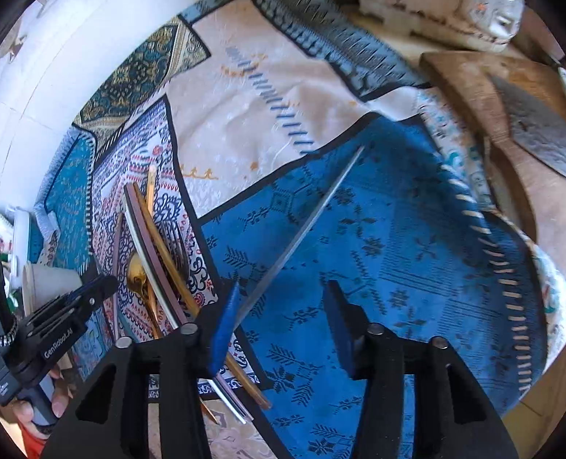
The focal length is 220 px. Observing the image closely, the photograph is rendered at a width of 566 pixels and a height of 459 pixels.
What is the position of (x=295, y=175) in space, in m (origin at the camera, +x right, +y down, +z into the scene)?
(0.009, -0.038, 0.156)

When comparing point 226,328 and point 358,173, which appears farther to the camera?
point 358,173

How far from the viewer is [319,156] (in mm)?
154

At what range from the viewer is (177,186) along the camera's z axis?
17.9 centimetres

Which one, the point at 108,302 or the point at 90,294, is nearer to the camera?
the point at 90,294

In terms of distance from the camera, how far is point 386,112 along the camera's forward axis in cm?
14.4

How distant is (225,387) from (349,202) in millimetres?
164

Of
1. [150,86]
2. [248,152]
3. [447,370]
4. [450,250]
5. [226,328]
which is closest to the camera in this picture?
[447,370]

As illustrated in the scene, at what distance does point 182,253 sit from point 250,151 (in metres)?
0.099

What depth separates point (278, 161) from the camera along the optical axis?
0.530 ft

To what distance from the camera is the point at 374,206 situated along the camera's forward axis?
138 mm

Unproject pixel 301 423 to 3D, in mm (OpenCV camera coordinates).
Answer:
(15, 144, 120)

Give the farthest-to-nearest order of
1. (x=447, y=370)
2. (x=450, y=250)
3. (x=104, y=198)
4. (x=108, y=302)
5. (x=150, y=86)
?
(x=150, y=86), (x=104, y=198), (x=108, y=302), (x=450, y=250), (x=447, y=370)

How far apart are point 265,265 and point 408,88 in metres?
0.185

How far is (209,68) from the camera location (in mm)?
212

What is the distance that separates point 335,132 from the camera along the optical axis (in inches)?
5.95

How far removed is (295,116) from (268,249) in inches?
4.19

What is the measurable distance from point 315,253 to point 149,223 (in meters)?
0.140

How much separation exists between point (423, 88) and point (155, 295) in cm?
29.6

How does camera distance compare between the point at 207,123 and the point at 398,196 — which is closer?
the point at 398,196

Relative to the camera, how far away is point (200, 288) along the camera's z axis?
0.527 feet

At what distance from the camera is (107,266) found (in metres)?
0.199

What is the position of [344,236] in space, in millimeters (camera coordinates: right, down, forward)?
(39, 5, 140)
